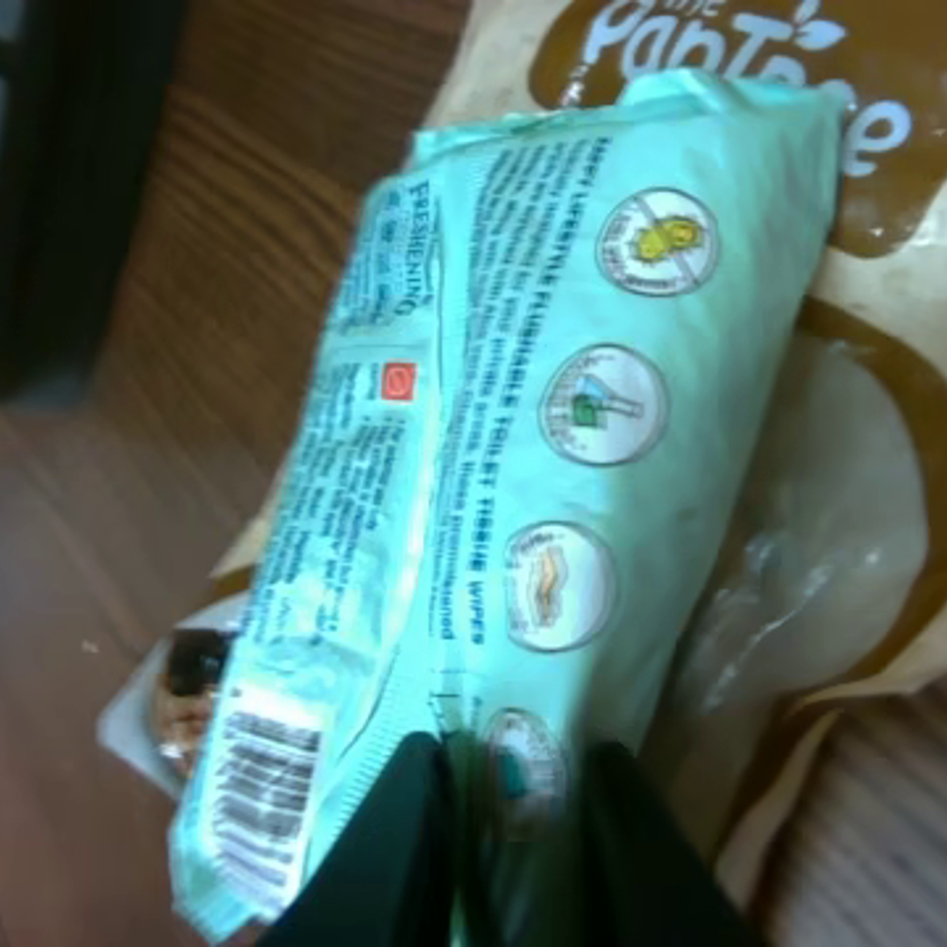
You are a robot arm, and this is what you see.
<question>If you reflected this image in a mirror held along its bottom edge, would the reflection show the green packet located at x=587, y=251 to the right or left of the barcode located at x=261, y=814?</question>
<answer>right</answer>
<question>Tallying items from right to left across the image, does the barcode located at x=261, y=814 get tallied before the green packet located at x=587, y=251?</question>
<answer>no</answer>
